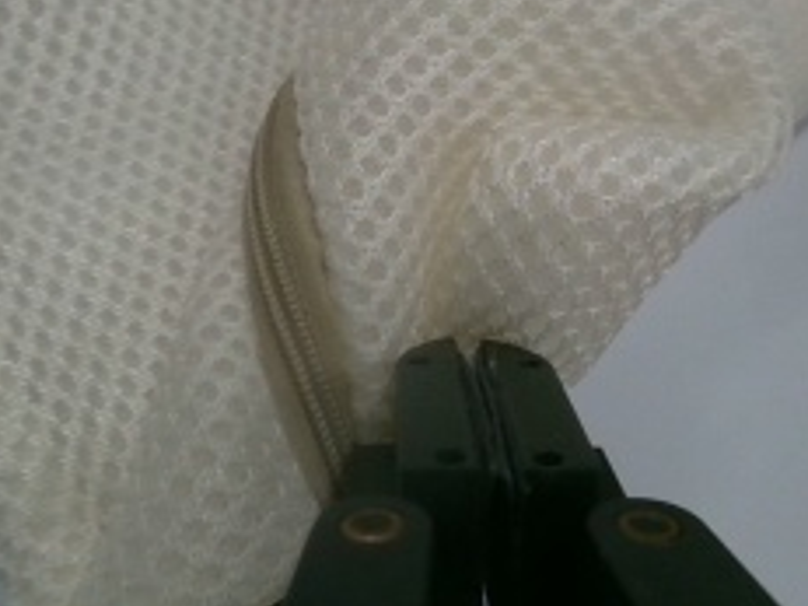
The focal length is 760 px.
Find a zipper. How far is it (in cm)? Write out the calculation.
Location: (285, 243)
Edges: (252, 297), (328, 283)
Apparent span = √((328 − 252)² + (297 − 283)²) = 77 px
Real span ≈ 1.1 cm
Depth = focal length × real span ÷ apparent span = 760 × 1.1 ÷ 77 = 10.9 cm
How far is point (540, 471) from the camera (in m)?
0.076
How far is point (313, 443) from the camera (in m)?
0.106
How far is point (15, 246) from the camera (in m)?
0.105
